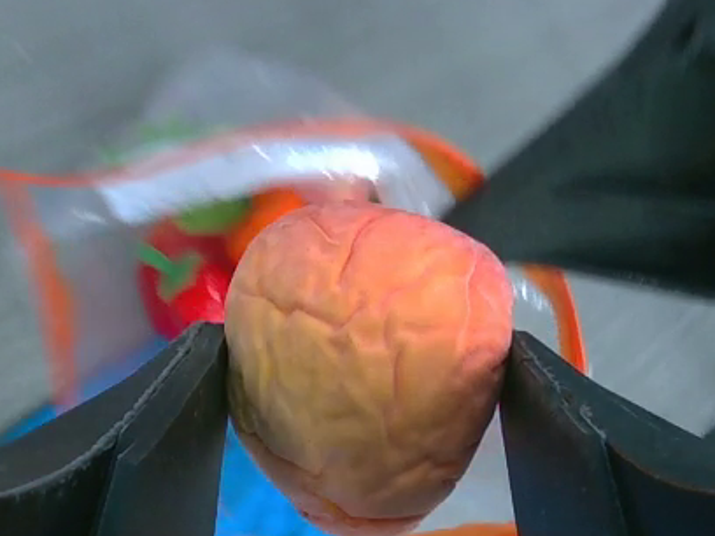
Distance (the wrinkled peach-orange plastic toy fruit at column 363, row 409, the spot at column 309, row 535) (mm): 282
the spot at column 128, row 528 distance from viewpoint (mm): 84
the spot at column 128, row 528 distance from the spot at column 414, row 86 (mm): 395
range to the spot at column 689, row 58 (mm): 151
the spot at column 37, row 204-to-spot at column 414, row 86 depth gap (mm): 86
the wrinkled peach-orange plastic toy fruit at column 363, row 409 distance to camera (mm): 119
